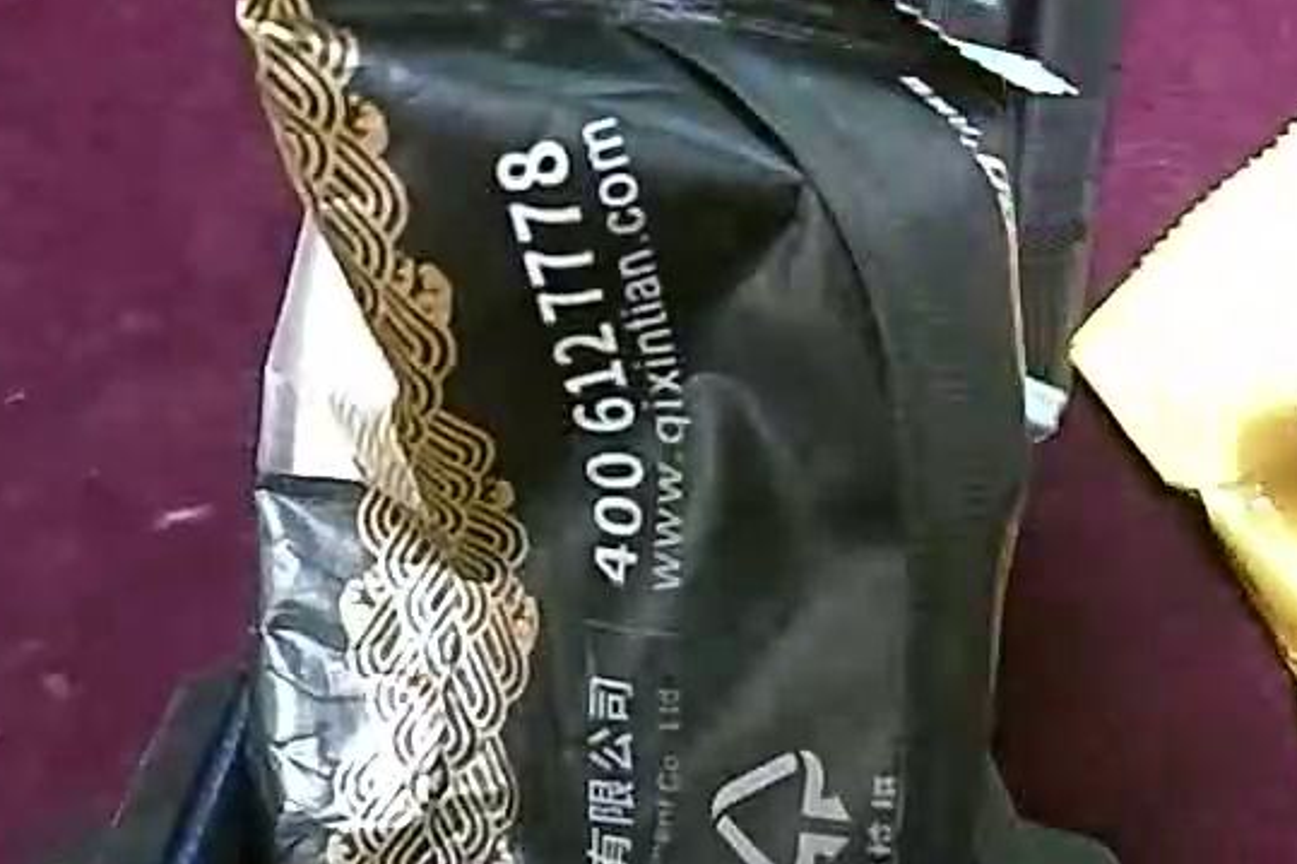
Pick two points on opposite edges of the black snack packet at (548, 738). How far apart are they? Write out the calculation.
Real span ≈ 4.9 cm
Opposite edges: (258, 741), (987, 735)
Span in the image = √((987 - 258)² + (741 - 735)²) = 729 px
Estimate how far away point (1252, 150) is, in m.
0.22
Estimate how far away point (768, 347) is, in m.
0.08
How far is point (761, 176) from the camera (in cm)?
8.2
